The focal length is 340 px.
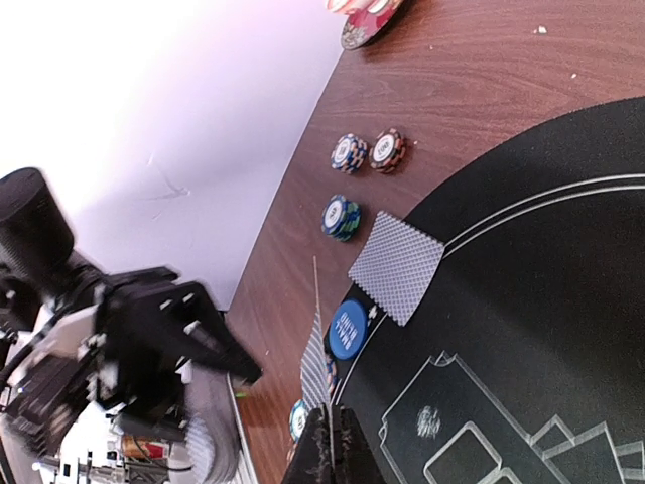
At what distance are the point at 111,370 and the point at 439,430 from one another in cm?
20.0

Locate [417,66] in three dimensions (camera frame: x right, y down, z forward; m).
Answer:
(0.089, -0.172, 0.303)

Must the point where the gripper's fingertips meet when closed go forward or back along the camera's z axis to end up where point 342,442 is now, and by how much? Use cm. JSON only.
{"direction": "back", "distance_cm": 2.1}

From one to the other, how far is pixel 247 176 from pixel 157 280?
1.306 feet

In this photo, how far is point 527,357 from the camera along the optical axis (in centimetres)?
14.6

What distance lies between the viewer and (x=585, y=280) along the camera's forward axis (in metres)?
0.132

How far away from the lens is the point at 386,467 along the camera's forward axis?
0.642 ft

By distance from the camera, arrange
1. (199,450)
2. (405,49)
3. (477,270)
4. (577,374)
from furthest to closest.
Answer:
(405,49), (477,270), (199,450), (577,374)

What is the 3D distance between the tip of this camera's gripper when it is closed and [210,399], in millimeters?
77

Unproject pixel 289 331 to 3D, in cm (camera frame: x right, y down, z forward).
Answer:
(-4.2, 10.2, 37.1)

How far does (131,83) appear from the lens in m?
0.440

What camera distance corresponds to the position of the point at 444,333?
0.198 metres

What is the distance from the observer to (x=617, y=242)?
0.396ft

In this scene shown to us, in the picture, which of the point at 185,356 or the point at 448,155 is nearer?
the point at 185,356

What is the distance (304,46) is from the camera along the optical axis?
1.646 feet

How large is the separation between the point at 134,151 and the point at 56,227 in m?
0.367

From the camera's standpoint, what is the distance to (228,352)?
177mm

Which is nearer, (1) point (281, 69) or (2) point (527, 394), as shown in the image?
(2) point (527, 394)

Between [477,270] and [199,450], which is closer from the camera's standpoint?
[199,450]

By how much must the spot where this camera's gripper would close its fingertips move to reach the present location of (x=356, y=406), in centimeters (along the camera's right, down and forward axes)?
(2.0, 7.4, 14.9)

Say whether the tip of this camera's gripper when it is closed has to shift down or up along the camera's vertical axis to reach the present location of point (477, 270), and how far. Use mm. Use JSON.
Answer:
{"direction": "up", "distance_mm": 36}

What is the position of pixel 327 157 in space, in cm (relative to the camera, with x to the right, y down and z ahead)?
(-0.1, -10.1, 41.5)

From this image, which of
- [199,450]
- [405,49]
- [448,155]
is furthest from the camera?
[405,49]

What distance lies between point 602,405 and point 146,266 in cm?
66.1

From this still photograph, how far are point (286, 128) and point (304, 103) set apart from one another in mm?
52

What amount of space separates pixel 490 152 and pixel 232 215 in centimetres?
47.5

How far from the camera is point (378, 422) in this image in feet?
0.715
